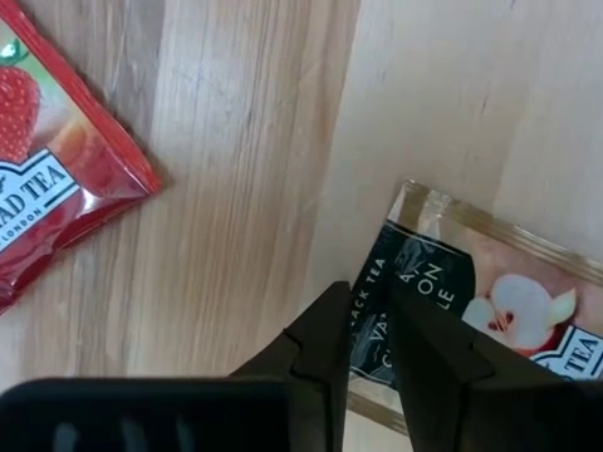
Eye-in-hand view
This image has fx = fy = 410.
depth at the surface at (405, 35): 85 mm
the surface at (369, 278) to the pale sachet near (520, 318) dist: 42 mm
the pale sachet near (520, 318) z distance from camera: 101 mm
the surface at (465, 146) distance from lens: 90 mm
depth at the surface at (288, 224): 97 mm
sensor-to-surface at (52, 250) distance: 99 mm
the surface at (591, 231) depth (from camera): 94 mm
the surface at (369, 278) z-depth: 99 mm
